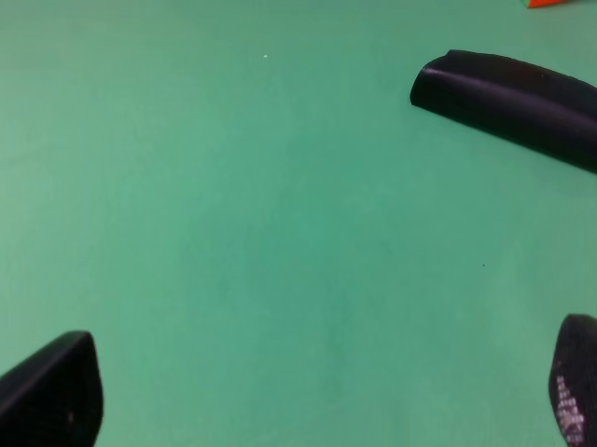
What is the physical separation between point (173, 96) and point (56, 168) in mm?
110

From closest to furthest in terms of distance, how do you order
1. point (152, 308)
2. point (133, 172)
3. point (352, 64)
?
point (152, 308), point (133, 172), point (352, 64)

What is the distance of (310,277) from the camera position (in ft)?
1.248

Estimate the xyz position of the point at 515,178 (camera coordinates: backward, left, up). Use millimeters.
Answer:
(-422, -161, 31)

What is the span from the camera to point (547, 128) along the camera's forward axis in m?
0.406

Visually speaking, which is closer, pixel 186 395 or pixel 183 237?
pixel 186 395

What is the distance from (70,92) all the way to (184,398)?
0.942 ft

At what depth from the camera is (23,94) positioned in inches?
19.04

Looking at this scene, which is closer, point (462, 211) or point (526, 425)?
point (526, 425)

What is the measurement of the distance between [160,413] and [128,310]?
7.3 centimetres

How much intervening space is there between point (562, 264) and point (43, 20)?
0.493 m

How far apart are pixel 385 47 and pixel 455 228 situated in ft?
0.640

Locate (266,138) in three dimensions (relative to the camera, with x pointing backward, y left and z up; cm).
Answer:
(-45.0, 2.5, 6.5)

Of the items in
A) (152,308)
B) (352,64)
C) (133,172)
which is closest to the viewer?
(152,308)

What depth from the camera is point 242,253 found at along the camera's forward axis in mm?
393

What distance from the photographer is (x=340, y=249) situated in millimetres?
392

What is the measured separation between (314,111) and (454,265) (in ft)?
0.567

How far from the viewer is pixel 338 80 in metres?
0.485

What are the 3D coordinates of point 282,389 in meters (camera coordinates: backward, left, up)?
(-0.338, 0.009, -0.101)

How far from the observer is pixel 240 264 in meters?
0.387

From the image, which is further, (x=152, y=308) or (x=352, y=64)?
(x=352, y=64)

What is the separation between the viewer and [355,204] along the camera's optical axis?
413mm

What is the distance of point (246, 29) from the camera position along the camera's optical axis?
1.722 ft
